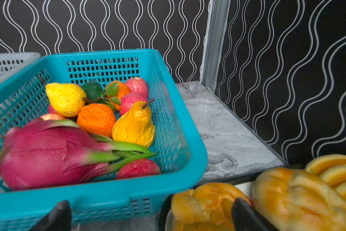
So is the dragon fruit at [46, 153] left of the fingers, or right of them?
Left.
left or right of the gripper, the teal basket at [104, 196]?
Left.
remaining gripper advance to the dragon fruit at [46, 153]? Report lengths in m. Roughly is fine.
0.08m.
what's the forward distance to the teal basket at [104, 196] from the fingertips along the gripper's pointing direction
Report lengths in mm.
12mm.
